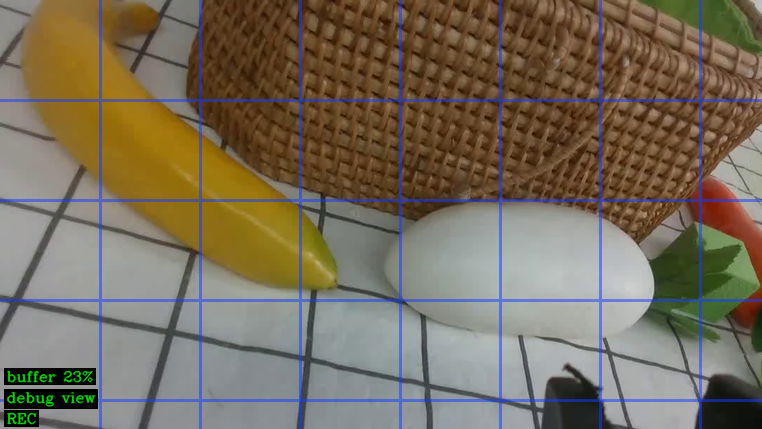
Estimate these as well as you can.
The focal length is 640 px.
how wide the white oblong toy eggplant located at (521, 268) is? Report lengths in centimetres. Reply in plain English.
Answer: My estimate is 5.8 centimetres.
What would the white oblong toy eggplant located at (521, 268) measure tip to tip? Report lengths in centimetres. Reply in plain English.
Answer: I make the white oblong toy eggplant located at (521, 268) about 12.0 centimetres.
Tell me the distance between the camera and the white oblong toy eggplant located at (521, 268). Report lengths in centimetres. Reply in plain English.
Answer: 26.3 centimetres or so.
